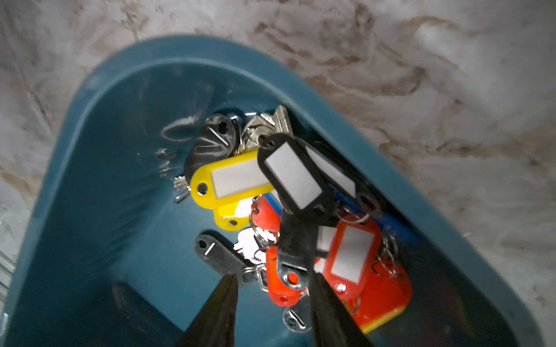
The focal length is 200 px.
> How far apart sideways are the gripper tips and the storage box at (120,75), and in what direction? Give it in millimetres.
For the storage box at (120,75): 39 millimetres left.
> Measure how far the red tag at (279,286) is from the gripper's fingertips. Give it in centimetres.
Roughly 3.7 centimetres.
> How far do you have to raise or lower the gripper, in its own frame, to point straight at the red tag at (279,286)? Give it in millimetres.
It's 31 millimetres down.
